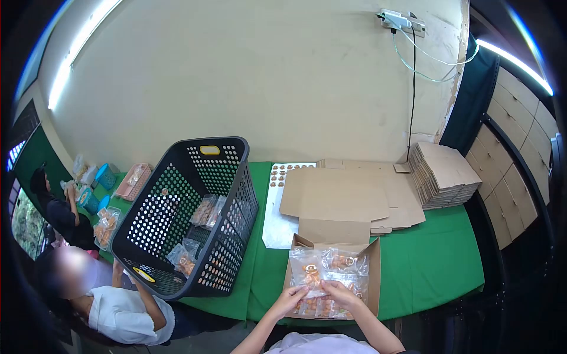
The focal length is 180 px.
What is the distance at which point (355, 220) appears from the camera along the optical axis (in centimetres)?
70.8

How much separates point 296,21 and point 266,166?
75.5 cm

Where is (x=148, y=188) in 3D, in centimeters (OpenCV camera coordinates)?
(-57.2, 3.7, 58.9)

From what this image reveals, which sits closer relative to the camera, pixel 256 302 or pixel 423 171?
pixel 256 302

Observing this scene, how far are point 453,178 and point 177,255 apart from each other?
1.37 m

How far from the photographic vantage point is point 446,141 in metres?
0.76

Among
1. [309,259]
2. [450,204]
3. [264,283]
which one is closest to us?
[309,259]

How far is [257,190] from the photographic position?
91.8 cm

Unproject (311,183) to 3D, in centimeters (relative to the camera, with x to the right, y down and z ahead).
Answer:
(11.8, 1.6, 86.6)

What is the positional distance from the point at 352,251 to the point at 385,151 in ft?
1.85

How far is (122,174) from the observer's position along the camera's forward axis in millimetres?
1285

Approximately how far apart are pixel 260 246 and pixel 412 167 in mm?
898

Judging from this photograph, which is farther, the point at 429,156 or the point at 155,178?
the point at 429,156

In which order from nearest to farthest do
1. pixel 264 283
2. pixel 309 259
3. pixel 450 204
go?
pixel 309 259 < pixel 264 283 < pixel 450 204

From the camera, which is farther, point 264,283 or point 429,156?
point 429,156

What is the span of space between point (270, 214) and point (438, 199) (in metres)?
0.85

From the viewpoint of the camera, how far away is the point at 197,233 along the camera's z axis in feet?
2.64

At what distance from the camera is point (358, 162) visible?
93.4cm

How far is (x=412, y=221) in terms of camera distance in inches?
25.97

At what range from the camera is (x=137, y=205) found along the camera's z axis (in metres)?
0.53

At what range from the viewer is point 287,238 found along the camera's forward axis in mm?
722

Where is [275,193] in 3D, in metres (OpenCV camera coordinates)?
(-0.055, 0.068, 0.891)

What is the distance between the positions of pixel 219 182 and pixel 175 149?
0.874 ft
